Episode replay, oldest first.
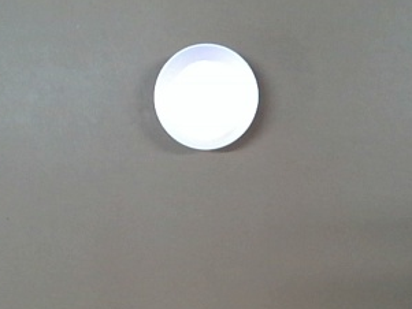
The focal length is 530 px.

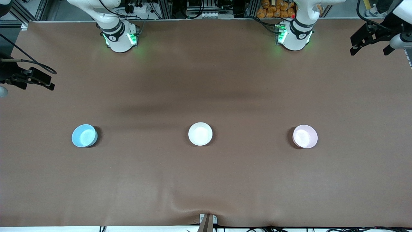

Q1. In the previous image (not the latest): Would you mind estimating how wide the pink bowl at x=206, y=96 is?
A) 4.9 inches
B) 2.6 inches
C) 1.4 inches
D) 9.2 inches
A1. A)

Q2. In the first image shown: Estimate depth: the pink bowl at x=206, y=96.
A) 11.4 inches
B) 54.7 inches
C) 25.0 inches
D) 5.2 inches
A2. C)

